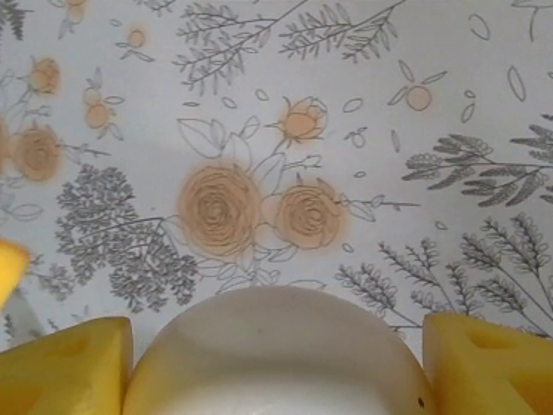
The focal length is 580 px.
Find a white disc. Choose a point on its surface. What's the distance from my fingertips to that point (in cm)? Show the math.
Where the fingertips would meet: pixel (278, 344), depth ≈ 9.3 cm
White disc: pixel (282, 383), depth ≈ 7.7 cm
Ahead = object depth − fingertip depth = 7.7 − 9.3 = -1.6 cm
Right of the fingertips ≈ 0.0 cm
Down from the fingertips ≈ -0.1 cm
Total distance = √(ahead² + right² + down²) = √((-1.6)² + 0.0² + (-0.1)²) = 1.6 cm
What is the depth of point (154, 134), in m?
0.267
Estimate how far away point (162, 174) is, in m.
0.265
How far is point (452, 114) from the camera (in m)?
0.216
